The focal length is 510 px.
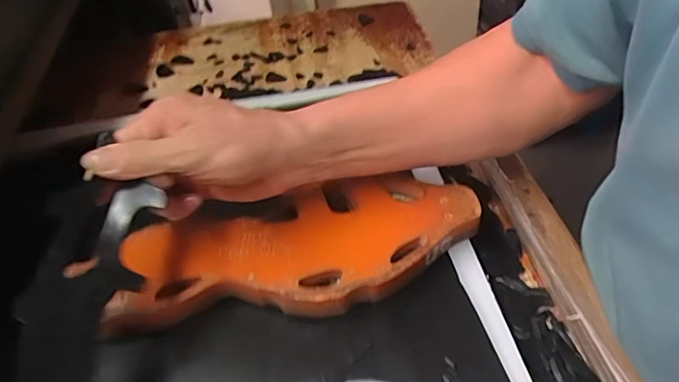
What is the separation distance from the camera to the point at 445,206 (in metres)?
0.381

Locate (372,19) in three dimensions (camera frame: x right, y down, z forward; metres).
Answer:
(0.047, -0.243, 0.719)

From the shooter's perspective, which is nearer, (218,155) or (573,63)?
(218,155)

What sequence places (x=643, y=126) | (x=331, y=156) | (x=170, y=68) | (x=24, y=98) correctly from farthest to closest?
1. (x=170, y=68)
2. (x=24, y=98)
3. (x=331, y=156)
4. (x=643, y=126)

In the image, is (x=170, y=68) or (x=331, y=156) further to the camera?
(x=170, y=68)

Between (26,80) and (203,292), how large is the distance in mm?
368

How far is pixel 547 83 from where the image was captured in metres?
0.375

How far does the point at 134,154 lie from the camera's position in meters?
0.313

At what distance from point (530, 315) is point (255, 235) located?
0.211 meters

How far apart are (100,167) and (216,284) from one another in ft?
0.348

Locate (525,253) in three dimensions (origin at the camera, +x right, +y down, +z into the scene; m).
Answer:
(0.153, 0.051, 0.417)

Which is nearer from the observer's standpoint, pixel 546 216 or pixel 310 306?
pixel 310 306

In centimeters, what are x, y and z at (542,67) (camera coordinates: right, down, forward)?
(14.9, -9.0, 37.2)

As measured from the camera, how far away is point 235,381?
32.2 centimetres

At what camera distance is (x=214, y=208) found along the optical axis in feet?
1.285

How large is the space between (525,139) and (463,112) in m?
0.058

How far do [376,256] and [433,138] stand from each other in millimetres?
97

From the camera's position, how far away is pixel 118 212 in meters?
0.310

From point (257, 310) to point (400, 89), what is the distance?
0.188 m

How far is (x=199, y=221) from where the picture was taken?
39.1 cm

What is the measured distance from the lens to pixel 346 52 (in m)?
0.662

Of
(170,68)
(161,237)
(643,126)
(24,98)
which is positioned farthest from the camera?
(170,68)

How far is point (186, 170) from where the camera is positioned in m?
0.311
